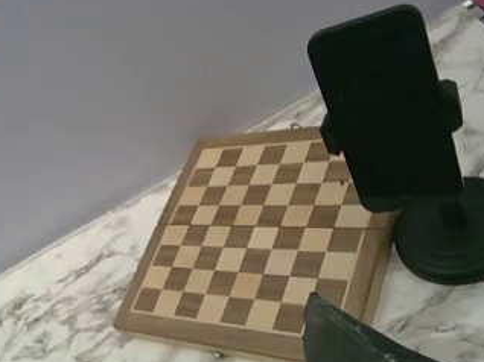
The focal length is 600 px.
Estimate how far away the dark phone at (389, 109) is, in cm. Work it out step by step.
Actual size ≈ 7.0 cm
Endpoints: (333, 125), (441, 96)
Apparent size = √((441 − 333)² + (125 − 96)²) = 112 px
Depth = focal length × actual size / apparent size = 600 × 7.0 / 112 = 37.5 cm
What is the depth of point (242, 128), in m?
0.811
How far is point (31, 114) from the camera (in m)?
0.759
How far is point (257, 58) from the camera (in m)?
0.744
